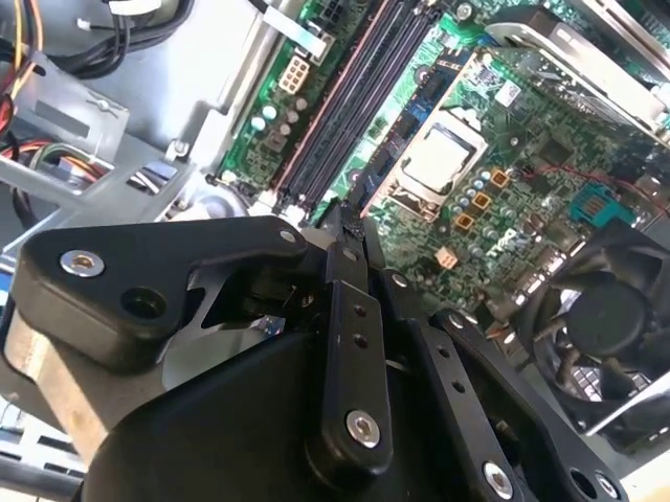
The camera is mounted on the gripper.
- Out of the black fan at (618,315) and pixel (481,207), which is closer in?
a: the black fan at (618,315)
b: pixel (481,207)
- a
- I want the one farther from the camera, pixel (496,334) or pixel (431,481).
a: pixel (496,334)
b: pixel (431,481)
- a
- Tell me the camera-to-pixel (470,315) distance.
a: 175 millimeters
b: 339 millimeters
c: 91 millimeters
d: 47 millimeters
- b
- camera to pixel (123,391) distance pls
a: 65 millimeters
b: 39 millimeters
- a
